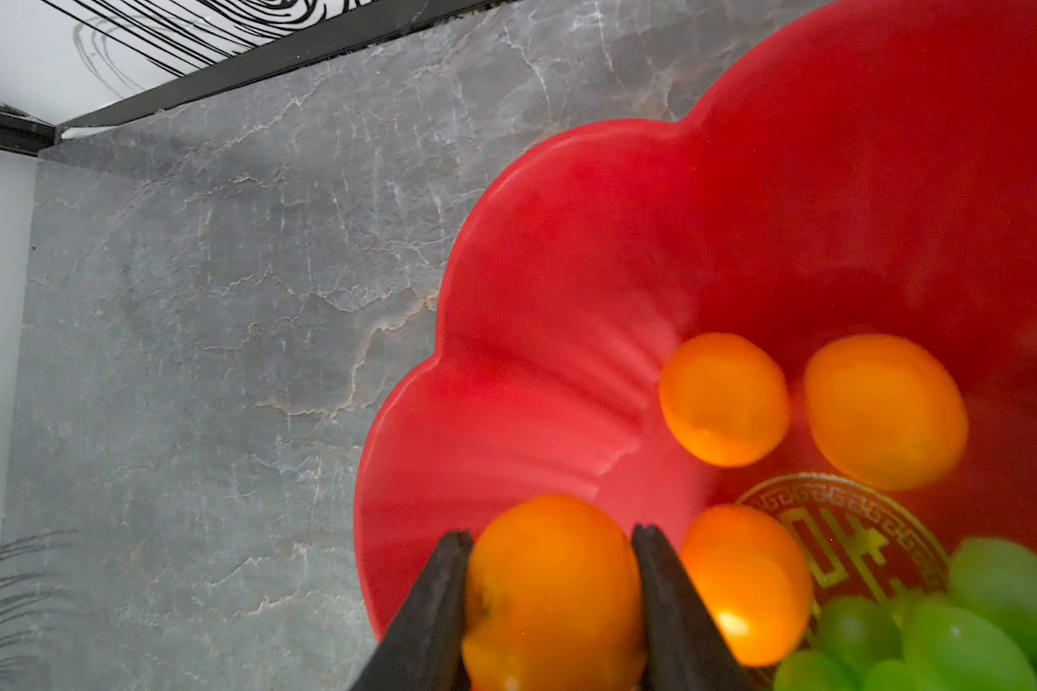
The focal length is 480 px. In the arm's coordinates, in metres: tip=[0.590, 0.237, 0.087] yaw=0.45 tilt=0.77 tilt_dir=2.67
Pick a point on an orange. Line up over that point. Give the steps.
Orange: pixel (552, 648)
Going straight down, the gripper lands at: (650, 472)
Error right in the image ≈ 0.013 m (as if seen from straight overhead; perspective puts the point's pixel left of the landing spot)
Error up in the image ≈ -0.002 m
Image right, in the arm's axes = (cos(yaw), sin(yaw)) = (cos(0.45), sin(0.45)) = (0.900, 0.435)
Image up, in the arm's axes = (-sin(yaw), cos(yaw)) = (-0.435, 0.900)
Move = error right × image right + error up × image up = 0.013 × (0.900, 0.435) + (-0.002) × (-0.435, 0.900) = (0.013, 0.004) m
New position = tip + move = (0.590, 0.237) + (0.013, 0.004) = (0.603, 0.241) m
Distance to move = √(0.013² + 0.004²) = 0.014 m
Lined up to begin with (within 0.02 m)? 0.014 < 0.02, so yes
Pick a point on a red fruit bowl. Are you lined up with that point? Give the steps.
Red fruit bowl: pixel (958, 170)
Going straight down, the gripper lands at: (650, 472)
Error right in the image ≈ 0.076 m
Error up in the image ≈ 0.071 m
Image right, in the arm's axes = (cos(yaw), sin(yaw)) = (cos(0.45), sin(0.45)) = (0.900, 0.435)
Image up, in the arm's axes = (-sin(yaw), cos(yaw)) = (-0.435, 0.900)
Move = error right × image right + error up × image up = 0.076 × (0.900, 0.435) + 0.071 × (-0.435, 0.900) = (0.038, 0.097) m
New position = tip + move = (0.590, 0.237) + (0.038, 0.097) = (0.628, 0.334) m
Distance to move = √(0.038² + 0.097²) = 0.104 m
Lined up (within 0.02 m)? 0.104 ≥ 0.02, so no
